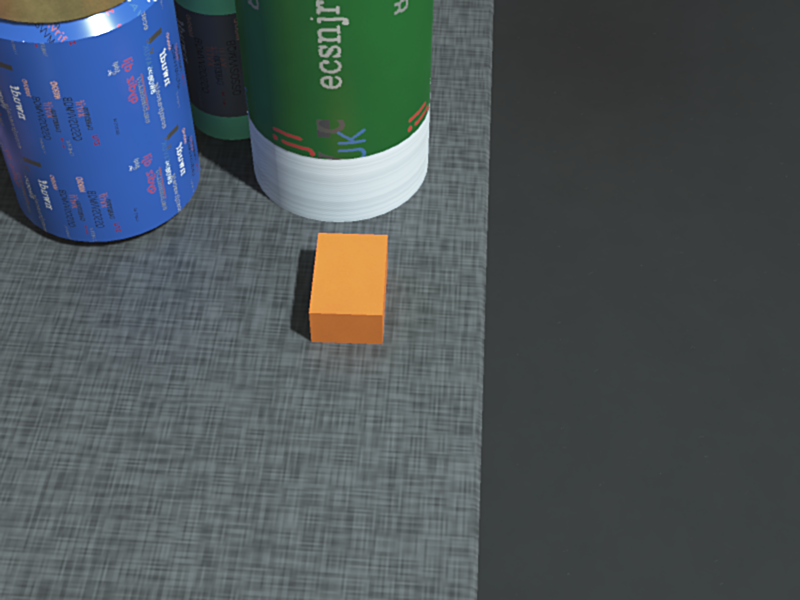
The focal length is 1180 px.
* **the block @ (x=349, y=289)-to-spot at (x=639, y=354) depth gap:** 86.3 centimetres
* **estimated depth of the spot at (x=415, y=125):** 55.1 centimetres
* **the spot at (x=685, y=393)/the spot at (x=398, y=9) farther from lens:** the spot at (x=685, y=393)
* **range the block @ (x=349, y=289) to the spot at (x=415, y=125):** 8.9 centimetres
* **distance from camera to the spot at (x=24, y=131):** 50.8 centimetres
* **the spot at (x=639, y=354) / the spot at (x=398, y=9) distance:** 94.7 centimetres
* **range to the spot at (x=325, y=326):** 51.3 centimetres
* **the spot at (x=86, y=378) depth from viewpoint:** 50.7 centimetres
